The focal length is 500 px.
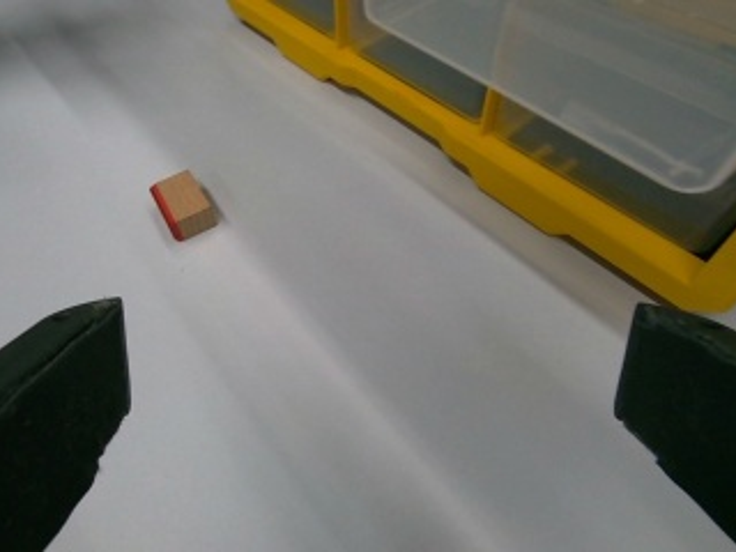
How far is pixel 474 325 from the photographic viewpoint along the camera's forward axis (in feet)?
0.776

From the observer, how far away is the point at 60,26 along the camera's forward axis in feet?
1.312

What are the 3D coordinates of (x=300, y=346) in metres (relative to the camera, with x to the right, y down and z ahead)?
(-0.032, 0.032, 0.229)

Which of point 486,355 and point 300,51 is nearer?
point 486,355

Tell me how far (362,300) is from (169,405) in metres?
0.101

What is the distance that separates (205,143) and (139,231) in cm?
7.7

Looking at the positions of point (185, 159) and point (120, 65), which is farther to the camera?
point (120, 65)

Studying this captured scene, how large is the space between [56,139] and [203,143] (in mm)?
103

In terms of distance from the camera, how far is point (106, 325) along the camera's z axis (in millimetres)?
76

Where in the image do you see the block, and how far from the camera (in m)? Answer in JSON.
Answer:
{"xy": [185, 205], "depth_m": 0.259}

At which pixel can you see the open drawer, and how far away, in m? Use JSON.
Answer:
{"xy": [583, 79], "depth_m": 0.210}

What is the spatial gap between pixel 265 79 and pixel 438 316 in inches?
8.78

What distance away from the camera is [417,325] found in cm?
23.6

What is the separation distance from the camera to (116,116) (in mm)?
328

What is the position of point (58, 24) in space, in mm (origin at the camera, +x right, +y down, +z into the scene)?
(-264, -216, 402)

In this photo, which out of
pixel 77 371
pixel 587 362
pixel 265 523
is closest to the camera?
pixel 77 371

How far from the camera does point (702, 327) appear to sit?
3.08 inches

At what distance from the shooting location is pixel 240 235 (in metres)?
0.267

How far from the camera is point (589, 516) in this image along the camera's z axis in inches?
7.49
